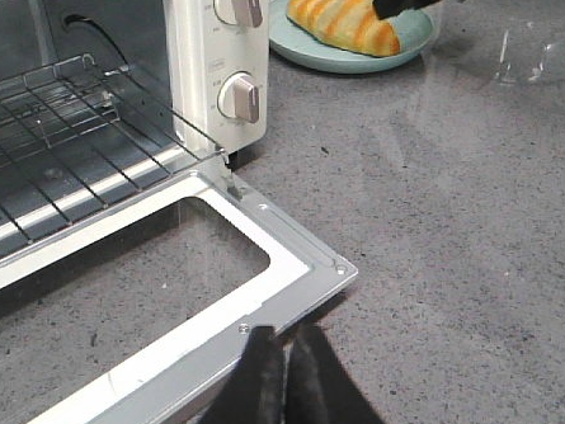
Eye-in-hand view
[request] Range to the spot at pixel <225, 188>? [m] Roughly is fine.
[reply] 0.43m
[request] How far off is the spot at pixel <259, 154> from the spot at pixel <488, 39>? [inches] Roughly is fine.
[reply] 12in
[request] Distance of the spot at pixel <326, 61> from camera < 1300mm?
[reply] yes
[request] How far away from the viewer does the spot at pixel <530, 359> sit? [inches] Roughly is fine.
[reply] 15in
